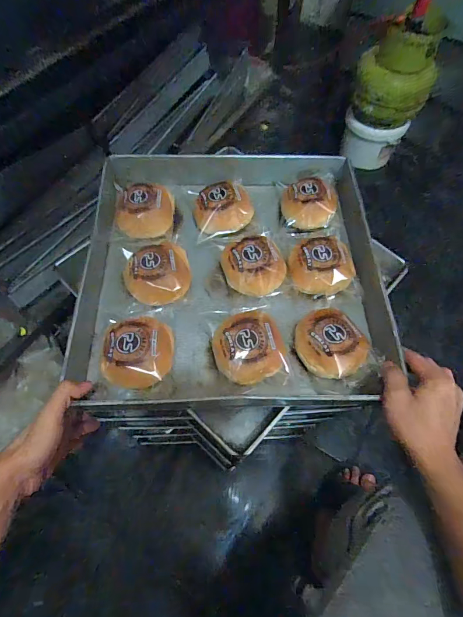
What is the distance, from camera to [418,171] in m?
1.301

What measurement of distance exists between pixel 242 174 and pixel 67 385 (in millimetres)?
445

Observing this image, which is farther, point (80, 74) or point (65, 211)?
point (65, 211)

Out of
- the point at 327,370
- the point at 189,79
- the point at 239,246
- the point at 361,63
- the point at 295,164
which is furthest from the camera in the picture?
the point at 361,63

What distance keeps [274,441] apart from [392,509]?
537 millimetres

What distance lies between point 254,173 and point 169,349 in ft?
1.162

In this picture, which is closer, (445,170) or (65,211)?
(65,211)

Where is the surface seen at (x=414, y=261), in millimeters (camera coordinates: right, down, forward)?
(727, -187, 1396)

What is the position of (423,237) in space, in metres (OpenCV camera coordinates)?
(0.754, -0.281, 1.379)

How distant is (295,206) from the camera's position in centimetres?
56.7

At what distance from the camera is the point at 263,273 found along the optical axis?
50.5cm

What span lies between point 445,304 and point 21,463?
4.726 feet

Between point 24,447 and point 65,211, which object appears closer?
point 24,447

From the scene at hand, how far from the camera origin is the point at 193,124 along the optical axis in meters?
1.091

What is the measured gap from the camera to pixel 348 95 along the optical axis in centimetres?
126.7

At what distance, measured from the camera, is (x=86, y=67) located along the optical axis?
2.423ft

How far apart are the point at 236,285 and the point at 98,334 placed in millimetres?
206

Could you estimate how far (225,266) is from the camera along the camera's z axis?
0.523 m

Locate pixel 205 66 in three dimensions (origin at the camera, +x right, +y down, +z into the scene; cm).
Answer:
(-7.4, -69.4, 100.6)

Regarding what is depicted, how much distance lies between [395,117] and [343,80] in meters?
0.242

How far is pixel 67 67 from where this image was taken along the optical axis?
27.74 inches

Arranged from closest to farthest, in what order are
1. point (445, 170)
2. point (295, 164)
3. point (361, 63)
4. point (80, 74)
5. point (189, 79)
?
point (295, 164) → point (80, 74) → point (189, 79) → point (361, 63) → point (445, 170)

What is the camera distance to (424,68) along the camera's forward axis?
1.080 meters
